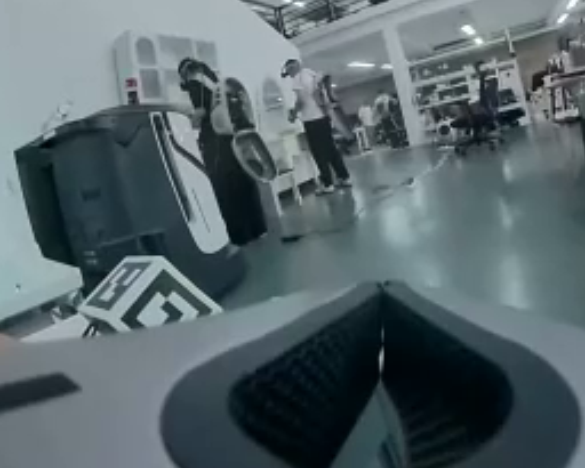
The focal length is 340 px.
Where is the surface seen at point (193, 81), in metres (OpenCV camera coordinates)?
(-0.851, -1.166, 2.638)

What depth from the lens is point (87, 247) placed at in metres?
1.60

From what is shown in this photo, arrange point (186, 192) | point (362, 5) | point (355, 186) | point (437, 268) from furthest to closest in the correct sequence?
point (362, 5)
point (355, 186)
point (186, 192)
point (437, 268)

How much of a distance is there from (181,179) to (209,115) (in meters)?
0.96

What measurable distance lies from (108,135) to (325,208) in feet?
6.55

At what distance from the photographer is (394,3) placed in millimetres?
4746

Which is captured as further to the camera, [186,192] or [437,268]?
[186,192]

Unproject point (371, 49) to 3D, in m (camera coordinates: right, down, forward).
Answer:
(1.408, -3.518, 5.841)

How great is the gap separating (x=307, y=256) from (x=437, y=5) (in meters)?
4.92

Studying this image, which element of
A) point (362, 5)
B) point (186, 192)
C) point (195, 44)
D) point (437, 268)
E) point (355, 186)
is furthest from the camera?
point (362, 5)

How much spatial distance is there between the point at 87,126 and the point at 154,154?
0.32 meters

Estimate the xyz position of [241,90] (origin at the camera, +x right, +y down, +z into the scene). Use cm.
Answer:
(-44.3, -108.7, 258.8)

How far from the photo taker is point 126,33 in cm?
246.8

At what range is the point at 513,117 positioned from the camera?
14.956ft

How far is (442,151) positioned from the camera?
13.735 ft

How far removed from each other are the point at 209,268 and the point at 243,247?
0.87 metres

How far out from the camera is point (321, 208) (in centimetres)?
316.6

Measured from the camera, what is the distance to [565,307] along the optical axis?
0.93 metres

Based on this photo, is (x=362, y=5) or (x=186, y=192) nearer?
(x=186, y=192)

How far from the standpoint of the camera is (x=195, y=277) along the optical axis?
1.74m

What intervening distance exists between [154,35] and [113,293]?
3.07 m

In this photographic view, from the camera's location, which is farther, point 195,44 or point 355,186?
point 355,186

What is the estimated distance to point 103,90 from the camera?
2.58 metres
